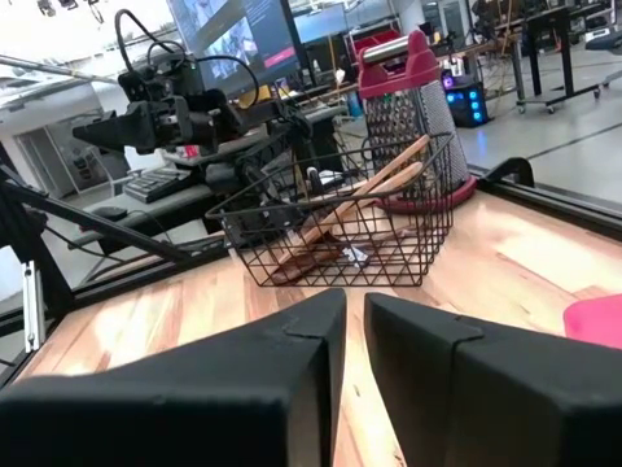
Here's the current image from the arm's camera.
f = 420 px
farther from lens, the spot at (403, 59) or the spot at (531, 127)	the spot at (531, 127)
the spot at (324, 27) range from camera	432.5 centimetres
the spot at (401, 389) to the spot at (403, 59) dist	62.8 centimetres
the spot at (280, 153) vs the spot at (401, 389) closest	the spot at (401, 389)
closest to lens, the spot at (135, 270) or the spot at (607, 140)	the spot at (135, 270)
